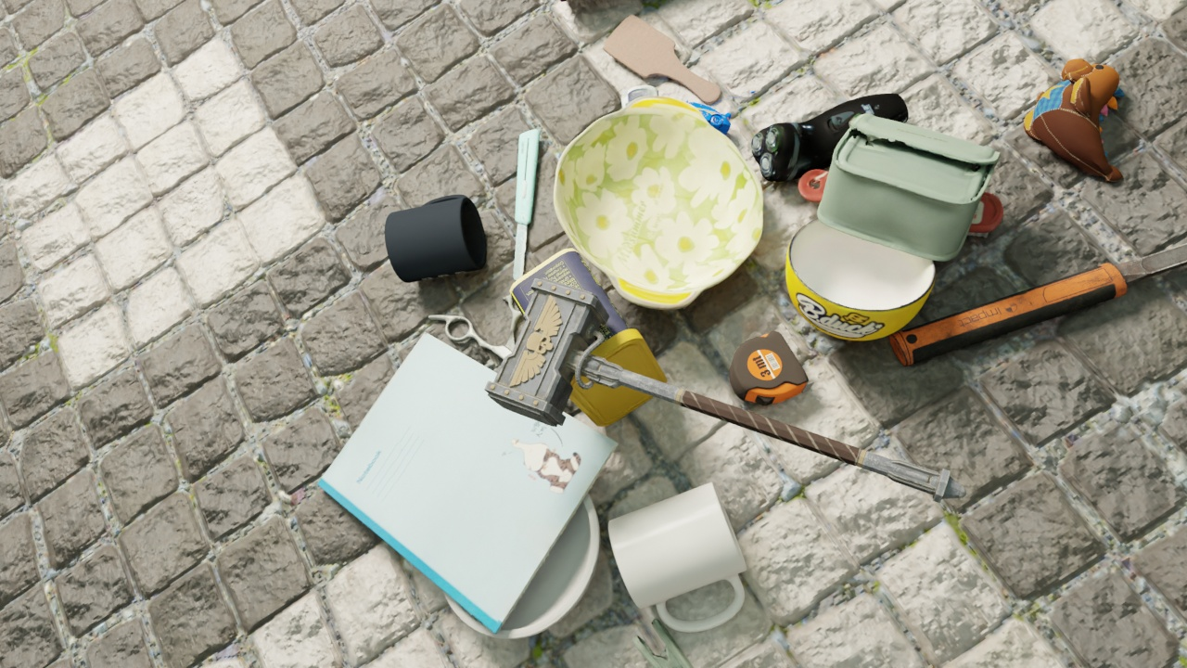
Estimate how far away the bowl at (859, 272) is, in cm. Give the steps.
Opposite edges: (785, 254), (925, 303)
True size parallel to the image plane ≈ 12.4 cm
Size in the image = sqrt((925 - 785)^2 + (303 - 254)^2) = 148 px
Focal length ≈ 850 px
Distance from the camera = focal length * true size / size in the image = 850 * 12.4 / 148 = 71.2 cm
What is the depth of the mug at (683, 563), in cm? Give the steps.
Opposite edges: (660, 501), (710, 629)
True size parallel to the image plane ≈ 11.1 cm
Size in the image = sqrt((710 - 660)^2 + (629 - 501)^2) = 137 px
Distance from the camera = focal length * true size / size in the image = 850 * 11.1 / 137 = 68.9 cm
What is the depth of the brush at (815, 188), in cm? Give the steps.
Opposite edges: (798, 188), (1003, 216)
True size parallel to the image plane ≈ 18.3 cm
Size in the image = sqrt((1003 - 798)^2 + (216 - 188)^2) = 207 px
Distance from the camera = focal length * true size / size in the image = 850 * 18.3 / 207 = 75.1 cm
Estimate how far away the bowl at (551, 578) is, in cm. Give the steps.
Opposite edges: (457, 617), (597, 518)
True size parallel to the image plane ≈ 14.6 cm
Size in the image = sqrt((597 - 457)^2 + (617 - 518)^2) = 171 px
Distance from the camera = focal length * true size / size in the image = 850 * 14.6 / 171 = 72.6 cm
